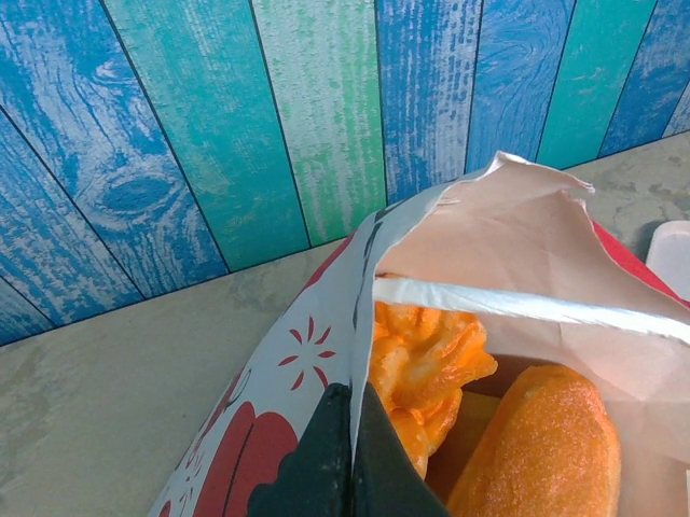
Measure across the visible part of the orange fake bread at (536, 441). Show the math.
Physical size ≈ 5.6 cm
Edge pixels: (480, 441), (618, 441)
Size in pixels = 618 - 480 = 138 px
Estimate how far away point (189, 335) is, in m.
0.40
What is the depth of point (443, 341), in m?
0.15
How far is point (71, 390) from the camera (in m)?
0.38
